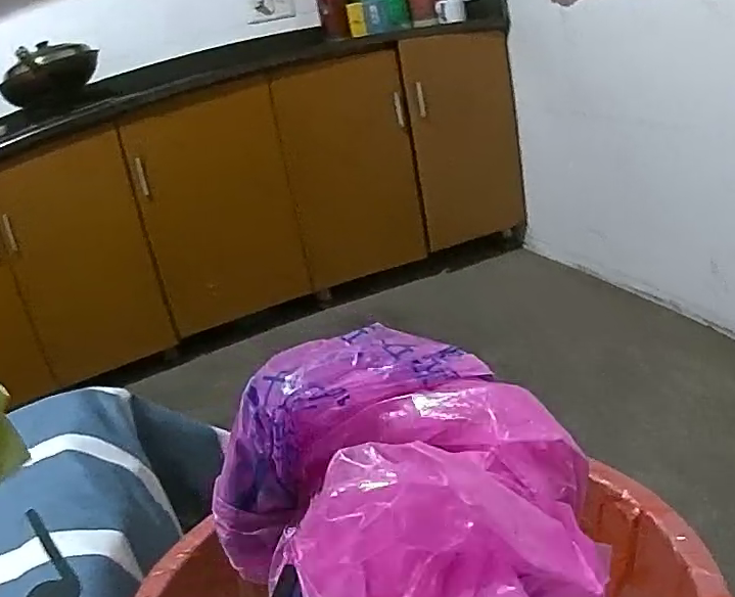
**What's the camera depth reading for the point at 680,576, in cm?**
It's roughly 23 centimeters from the lens.

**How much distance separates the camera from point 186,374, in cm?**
The camera is 167 centimeters from point 186,374.

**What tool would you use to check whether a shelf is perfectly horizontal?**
A spirit level

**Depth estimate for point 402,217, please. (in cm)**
Maybe 189 centimeters.

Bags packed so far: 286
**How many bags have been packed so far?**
286 bags

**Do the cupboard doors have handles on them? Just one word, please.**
Yes

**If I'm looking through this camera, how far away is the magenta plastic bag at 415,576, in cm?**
Roughly 9 centimeters from the viewpoint.

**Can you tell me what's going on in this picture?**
A shiny pink plastic bag sits in a reddish-orange tub in a room with brown cupboards under a dark countertop.

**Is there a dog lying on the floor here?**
No, there is no dog on the floor.

